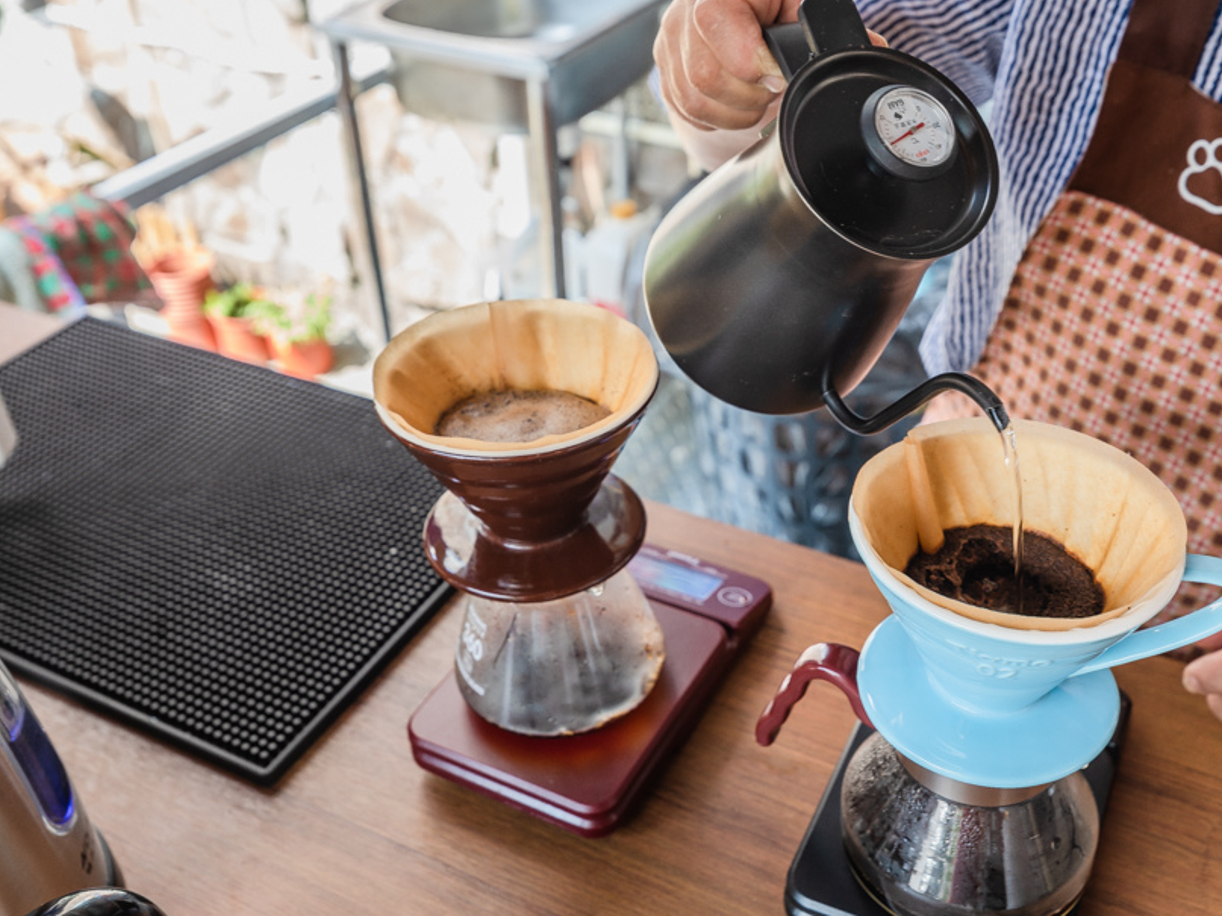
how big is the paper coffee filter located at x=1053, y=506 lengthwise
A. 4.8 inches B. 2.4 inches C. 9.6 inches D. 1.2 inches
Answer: A. 4.8 inches
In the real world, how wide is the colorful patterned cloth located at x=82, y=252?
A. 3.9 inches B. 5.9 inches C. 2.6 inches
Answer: B. 5.9 inches
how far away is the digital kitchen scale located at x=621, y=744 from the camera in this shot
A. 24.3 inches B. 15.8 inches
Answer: A. 24.3 inches
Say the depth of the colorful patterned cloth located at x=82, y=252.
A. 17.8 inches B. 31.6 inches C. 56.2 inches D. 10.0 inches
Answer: C. 56.2 inches
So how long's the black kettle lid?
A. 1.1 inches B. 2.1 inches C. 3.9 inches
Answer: C. 3.9 inches
